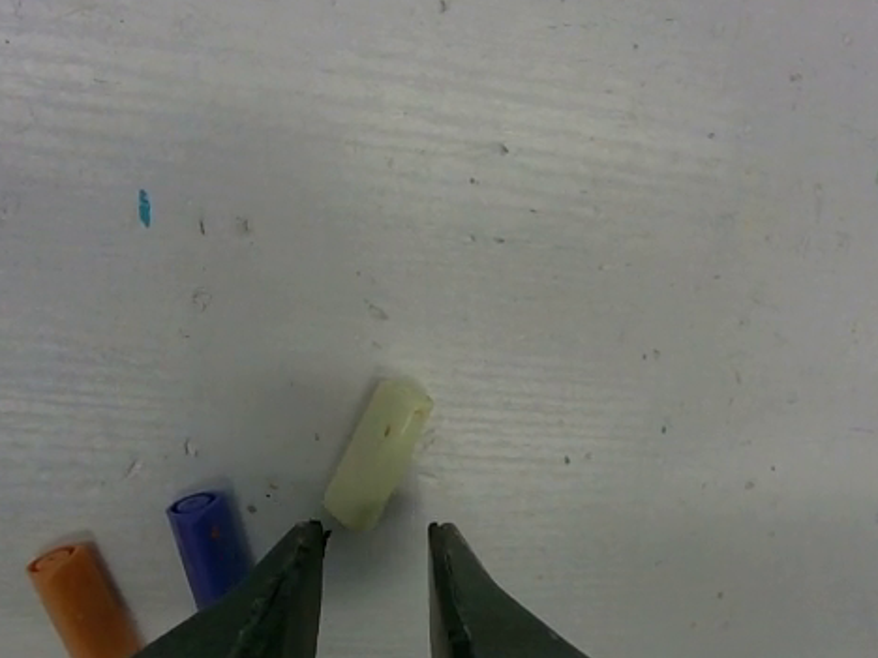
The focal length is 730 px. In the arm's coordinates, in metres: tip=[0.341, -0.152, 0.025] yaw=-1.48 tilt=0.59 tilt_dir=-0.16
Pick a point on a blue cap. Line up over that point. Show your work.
Blue cap: pixel (209, 531)
Spot straight below the gripper: (379, 514)
Gap right in the image ≈ -0.035 m
Gap up in the image ≈ 0.001 m
Image right, in the arm's axes = (cos(yaw), sin(yaw)) = (cos(-1.48), sin(-1.48)) = (0.091, -0.996)
Image up, in the arm's axes = (-sin(yaw), cos(yaw)) = (0.996, 0.091)
Move = gap right × image right + gap up × image up = -0.035 × (0.091, -0.996) + 0.001 × (0.996, 0.091) = (-0.002, 0.035) m
New position = tip + move = (0.341, -0.152) + (-0.002, 0.035) = (0.339, -0.117) m
Distance to move = √((-0.002)² + 0.035²) = 0.035 m
Lined up before moving (within 0.02 m)? 0.035 ≥ 0.02, so no
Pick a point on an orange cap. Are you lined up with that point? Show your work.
Orange cap: pixel (70, 578)
Spot straight below the gripper: (379, 514)
Gap right in the image ≈ -0.063 m
Gap up in the image ≈ -0.007 m
Image right, in the arm's axes = (cos(yaw), sin(yaw)) = (cos(-1.48), sin(-1.48)) = (0.091, -0.996)
Image up, in the arm's axes = (-sin(yaw), cos(yaw)) = (0.996, 0.091)
Move = gap right × image right + gap up × image up = -0.063 × (0.091, -0.996) + (-0.007) × (0.996, 0.091) = (-0.013, 0.062) m
New position = tip + move = (0.341, -0.152) + (-0.013, 0.062) = (0.328, -0.090) m
Distance to move = √((-0.013)² + 0.062²) = 0.063 m
Lined up (within 0.02 m)? 0.063 ≥ 0.02, so no
